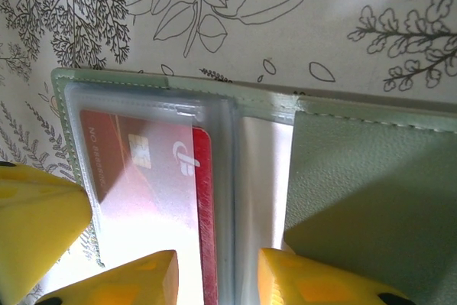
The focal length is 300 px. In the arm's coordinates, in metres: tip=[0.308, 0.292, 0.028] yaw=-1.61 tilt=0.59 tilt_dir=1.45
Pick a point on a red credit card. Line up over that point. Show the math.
Red credit card: pixel (205, 196)
Spot straight below the gripper: (241, 236)
Offset right in the picture ≈ -0.012 m
Offset up in the picture ≈ 0.016 m
Picture right, in the arm's axes = (cos(yaw), sin(yaw)) = (cos(-1.61), sin(-1.61)) = (-0.039, -0.999)
Picture up, in the arm's axes = (-sin(yaw), cos(yaw)) = (0.999, -0.039)
Move = offset right · picture right + offset up · picture up = -0.012 · (-0.039, -0.999) + 0.016 · (0.999, -0.039) = (0.016, 0.011) m
Target = tip + move = (0.308, 0.292) + (0.016, 0.011) = (0.324, 0.303) m
Distance to move = √(0.016² + 0.011²) = 0.019 m
Lined up already (within 0.02 m)? 0.019 < 0.02, so yes
